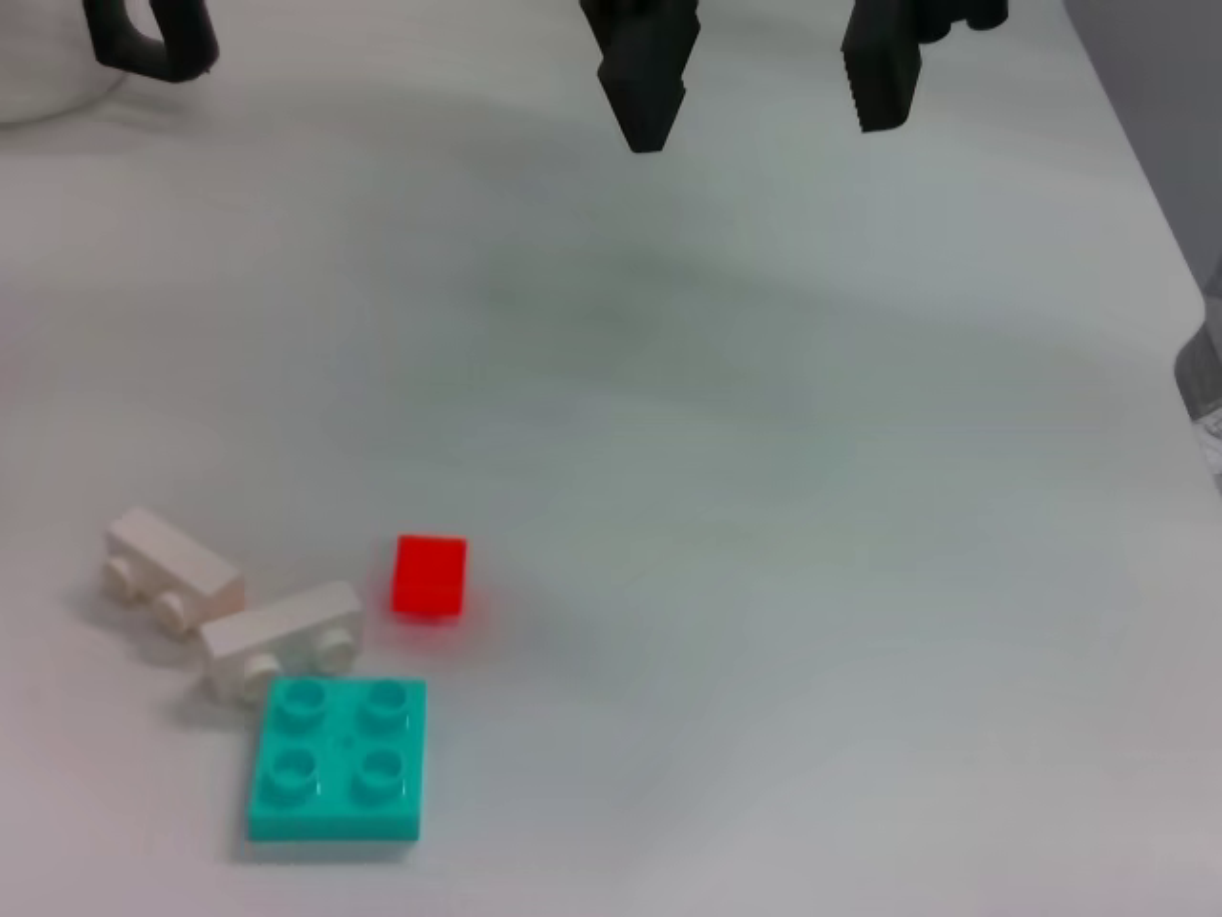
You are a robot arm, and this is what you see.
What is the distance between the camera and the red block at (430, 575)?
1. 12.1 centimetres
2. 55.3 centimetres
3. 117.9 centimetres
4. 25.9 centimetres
4.
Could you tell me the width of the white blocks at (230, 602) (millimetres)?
17 millimetres
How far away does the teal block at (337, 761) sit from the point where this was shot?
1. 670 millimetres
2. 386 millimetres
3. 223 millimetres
3.
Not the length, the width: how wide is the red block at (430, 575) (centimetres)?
1.7 centimetres
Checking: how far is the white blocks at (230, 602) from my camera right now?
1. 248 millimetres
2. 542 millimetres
1.
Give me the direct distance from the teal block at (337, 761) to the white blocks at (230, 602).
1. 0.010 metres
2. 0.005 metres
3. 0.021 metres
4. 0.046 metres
4.
